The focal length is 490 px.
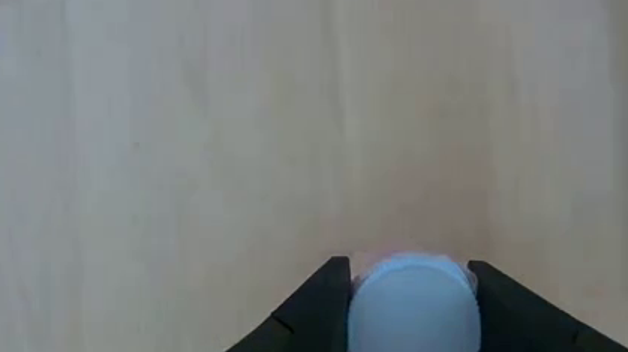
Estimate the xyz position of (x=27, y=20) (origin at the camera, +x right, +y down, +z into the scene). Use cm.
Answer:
(-9.8, -5.4, 18.3)

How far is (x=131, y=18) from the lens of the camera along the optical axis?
17.8 centimetres

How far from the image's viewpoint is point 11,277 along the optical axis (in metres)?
0.176

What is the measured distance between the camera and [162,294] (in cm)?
16.9

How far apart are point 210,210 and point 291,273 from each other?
3.5cm

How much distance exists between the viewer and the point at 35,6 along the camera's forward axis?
0.183 meters

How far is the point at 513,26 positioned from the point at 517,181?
0.053 meters

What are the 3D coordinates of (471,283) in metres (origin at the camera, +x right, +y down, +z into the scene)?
(0.031, 0.021, 0.092)

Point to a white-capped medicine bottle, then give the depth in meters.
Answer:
(411, 325), 0.088 meters

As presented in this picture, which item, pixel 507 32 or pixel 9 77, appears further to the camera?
pixel 9 77

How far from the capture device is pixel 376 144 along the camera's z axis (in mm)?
164

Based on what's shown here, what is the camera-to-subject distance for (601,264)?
0.151m

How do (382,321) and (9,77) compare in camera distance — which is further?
(9,77)

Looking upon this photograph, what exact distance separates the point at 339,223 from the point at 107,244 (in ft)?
0.260

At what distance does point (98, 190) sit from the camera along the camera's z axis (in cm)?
17.4

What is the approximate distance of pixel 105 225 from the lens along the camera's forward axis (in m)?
0.173

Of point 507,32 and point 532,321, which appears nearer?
point 532,321

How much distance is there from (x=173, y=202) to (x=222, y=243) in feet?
0.072
